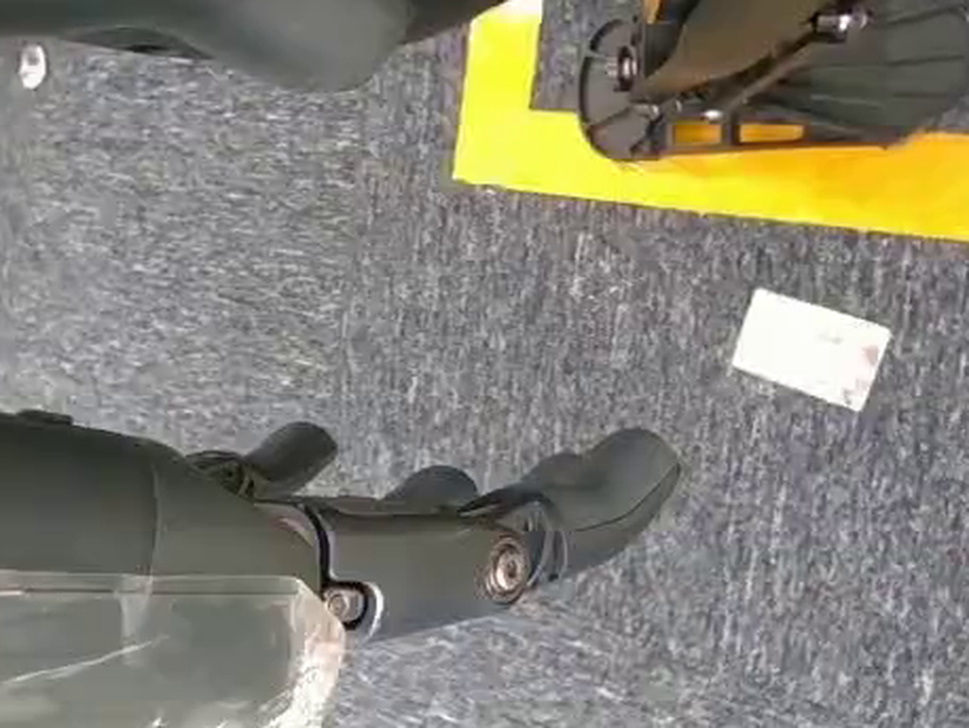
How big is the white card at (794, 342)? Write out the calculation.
Actual span ~ 8.3 cm
Endpoints: (742, 324), (876, 371)
Span in pixels = sqrt((876 - 742)**2 + (371 - 324)**2) = 142 px
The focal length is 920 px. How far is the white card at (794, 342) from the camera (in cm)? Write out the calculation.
Distance from the camera = focal length * actual span / span in pixels = 920 * 8.3 / 142 = 53.8 cm
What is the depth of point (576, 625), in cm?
67.6
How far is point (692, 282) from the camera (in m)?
0.606
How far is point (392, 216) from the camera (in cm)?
74.0
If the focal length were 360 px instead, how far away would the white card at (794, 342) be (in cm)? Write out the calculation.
Distance from the camera = focal length * actual span / span in pixels = 360 * 8.3 / 142 = 21.0 cm
